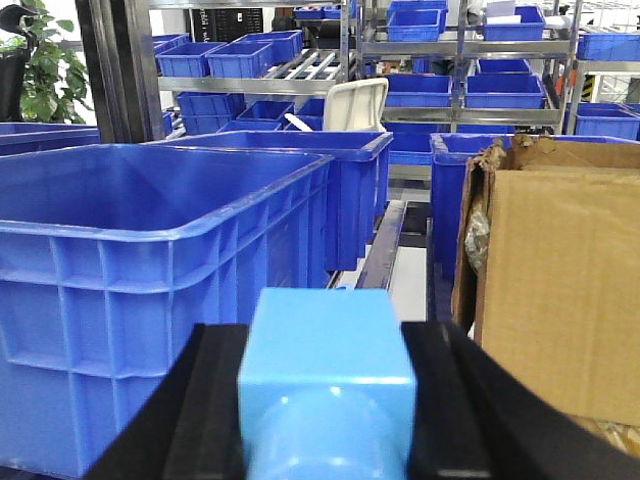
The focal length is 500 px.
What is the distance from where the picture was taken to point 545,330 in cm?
33.5

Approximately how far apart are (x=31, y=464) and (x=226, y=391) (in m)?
0.291

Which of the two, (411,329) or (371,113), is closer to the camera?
(411,329)

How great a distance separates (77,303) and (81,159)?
0.425 meters

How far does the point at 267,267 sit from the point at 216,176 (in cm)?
29.7

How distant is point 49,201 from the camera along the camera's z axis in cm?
58.8

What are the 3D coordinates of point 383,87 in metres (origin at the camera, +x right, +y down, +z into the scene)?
(0.283, -0.684, 2.250)

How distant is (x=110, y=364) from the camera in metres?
0.270

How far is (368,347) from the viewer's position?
97 millimetres

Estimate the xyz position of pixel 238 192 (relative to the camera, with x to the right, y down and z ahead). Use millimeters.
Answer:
(-108, -63, 670)

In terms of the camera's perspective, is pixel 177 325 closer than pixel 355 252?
Yes

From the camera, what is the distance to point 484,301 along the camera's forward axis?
34.5 cm

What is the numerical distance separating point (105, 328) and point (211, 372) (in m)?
0.197

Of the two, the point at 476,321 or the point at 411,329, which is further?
the point at 476,321

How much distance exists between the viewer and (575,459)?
6.9 centimetres

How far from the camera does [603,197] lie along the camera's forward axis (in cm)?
30.4

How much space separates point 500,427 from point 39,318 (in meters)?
0.264

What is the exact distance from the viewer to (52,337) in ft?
0.909

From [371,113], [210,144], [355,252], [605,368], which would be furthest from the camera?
[371,113]

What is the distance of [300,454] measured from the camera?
78 mm

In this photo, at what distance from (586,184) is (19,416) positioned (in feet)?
1.184

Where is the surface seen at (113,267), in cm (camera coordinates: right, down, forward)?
(-10.3, 1.3, 25.5)

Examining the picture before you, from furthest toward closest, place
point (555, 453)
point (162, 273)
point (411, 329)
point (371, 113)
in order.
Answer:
point (371, 113), point (162, 273), point (411, 329), point (555, 453)
